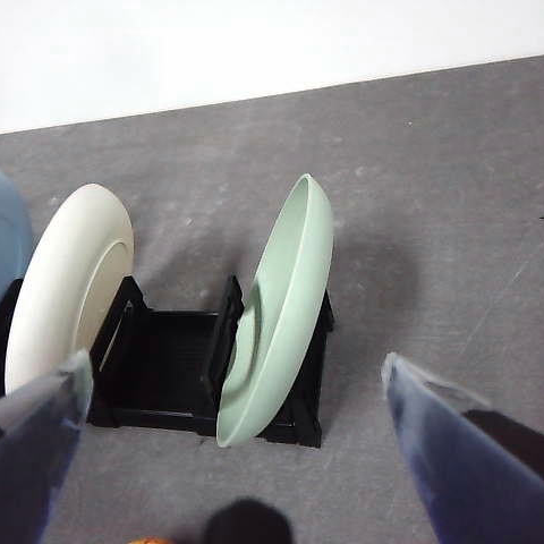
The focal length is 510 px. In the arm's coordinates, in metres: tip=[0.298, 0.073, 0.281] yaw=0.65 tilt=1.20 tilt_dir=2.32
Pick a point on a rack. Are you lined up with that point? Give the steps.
Rack: at (163, 375)
Spot straight below the gripper: below the image
Gap right in the image ≈ -0.131 m
Gap up in the image ≈ 0.196 m
Image right, in the arm's axes = (cos(yaw), sin(yaw)) = (cos(0.65), sin(0.65)) = (0.796, 0.605)
Image up, in the arm's axes = (-sin(yaw), cos(yaw)) = (-0.605, 0.796)
Move = gap right × image right + gap up × image up = -0.131 × (0.796, 0.605) + 0.196 × (-0.605, 0.796) = (-0.223, 0.077) m
Target = tip + move = (0.298, 0.073) + (-0.223, 0.077) = (0.075, 0.150) m
Distance to move = √((-0.223)² + 0.077²) = 0.236 m
Lined up (within 0.02 m)? 0.236 ≥ 0.02, so no
